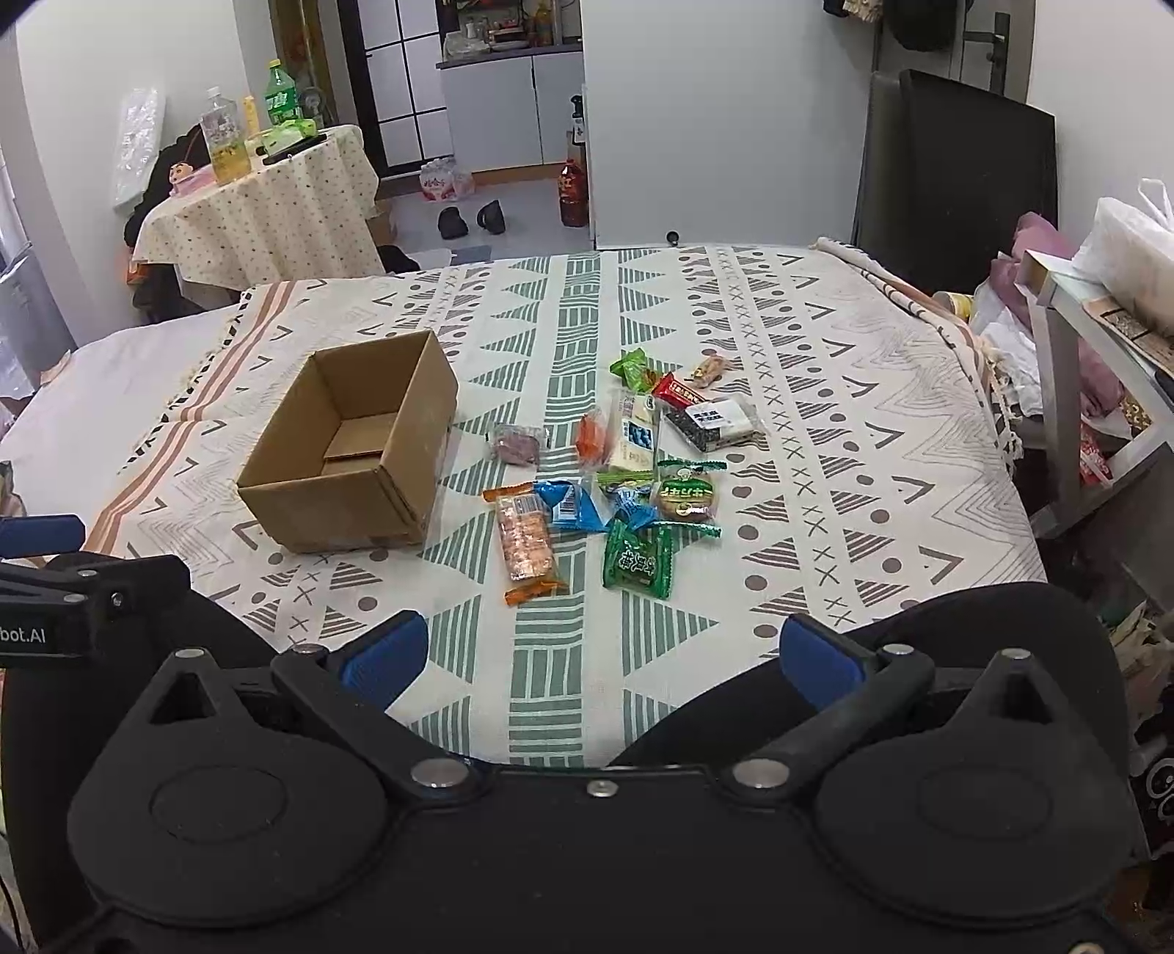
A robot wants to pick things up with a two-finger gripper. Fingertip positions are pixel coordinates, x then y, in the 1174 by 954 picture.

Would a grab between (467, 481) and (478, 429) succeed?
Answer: No

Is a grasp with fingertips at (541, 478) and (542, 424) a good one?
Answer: No

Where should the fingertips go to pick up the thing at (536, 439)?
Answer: [[525, 476], [528, 423]]

